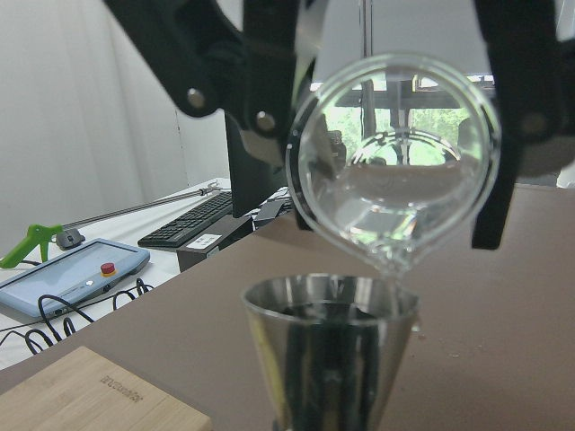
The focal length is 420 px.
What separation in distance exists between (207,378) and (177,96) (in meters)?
0.45

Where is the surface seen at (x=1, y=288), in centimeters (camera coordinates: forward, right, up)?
(92.0, -63.4, -15.7)

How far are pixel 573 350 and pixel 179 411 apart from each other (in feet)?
1.54

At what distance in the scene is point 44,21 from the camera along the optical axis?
2.29 m

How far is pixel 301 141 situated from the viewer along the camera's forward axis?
0.467ft

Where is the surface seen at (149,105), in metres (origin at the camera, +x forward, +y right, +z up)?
(2.345, -0.777, 0.631)

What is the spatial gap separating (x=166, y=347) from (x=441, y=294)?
413 mm

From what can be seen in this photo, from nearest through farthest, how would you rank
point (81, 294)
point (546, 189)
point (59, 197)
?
point (81, 294)
point (546, 189)
point (59, 197)

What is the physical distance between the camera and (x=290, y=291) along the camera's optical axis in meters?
0.23

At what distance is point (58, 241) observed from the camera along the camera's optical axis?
3.853 feet

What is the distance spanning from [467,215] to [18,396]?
21.39 inches

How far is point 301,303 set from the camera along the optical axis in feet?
0.73

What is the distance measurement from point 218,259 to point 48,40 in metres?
2.21

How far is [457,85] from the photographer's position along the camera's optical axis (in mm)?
128

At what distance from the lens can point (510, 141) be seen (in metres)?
0.12

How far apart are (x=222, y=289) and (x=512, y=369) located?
1.432 ft

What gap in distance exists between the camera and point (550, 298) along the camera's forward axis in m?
0.61

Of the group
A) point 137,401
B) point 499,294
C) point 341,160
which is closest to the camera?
point 341,160

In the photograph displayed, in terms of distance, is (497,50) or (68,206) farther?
(68,206)

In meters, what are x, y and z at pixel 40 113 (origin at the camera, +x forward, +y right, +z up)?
(2.359, -1.399, 0.591)

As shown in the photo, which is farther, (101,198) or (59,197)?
(101,198)

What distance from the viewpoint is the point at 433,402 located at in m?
0.45
